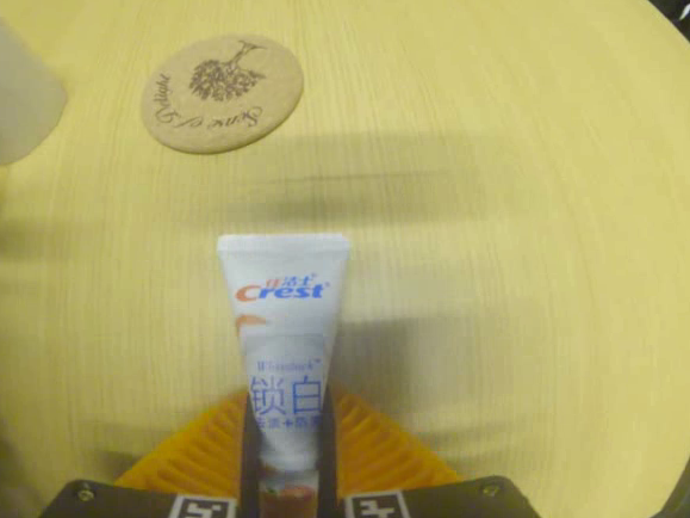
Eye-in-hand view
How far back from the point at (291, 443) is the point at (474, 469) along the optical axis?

About 2.8 cm.

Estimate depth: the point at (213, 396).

About 15.4 cm.

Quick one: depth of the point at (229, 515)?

About 6.5 cm.

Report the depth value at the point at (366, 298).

About 16.8 cm.

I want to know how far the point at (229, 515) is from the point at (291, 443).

About 5.9 cm.

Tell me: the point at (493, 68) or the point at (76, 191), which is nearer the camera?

The point at (76, 191).

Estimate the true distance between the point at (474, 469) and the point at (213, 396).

About 13.0 cm.

